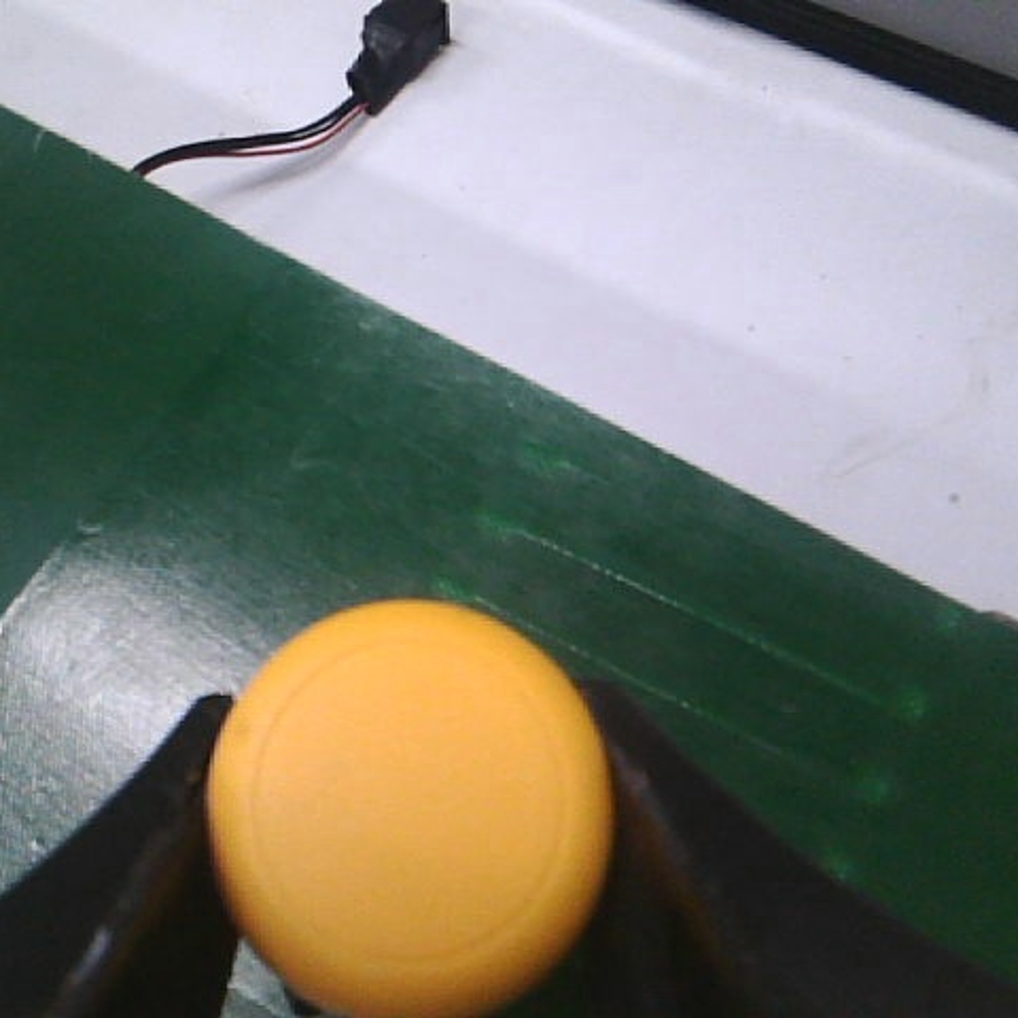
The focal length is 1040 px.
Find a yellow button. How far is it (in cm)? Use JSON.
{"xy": [412, 790], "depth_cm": 9.0}
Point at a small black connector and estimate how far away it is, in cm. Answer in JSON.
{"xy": [389, 51], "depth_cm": 32.1}
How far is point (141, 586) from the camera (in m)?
0.190
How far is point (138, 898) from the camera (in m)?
0.075
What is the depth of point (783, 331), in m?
0.283
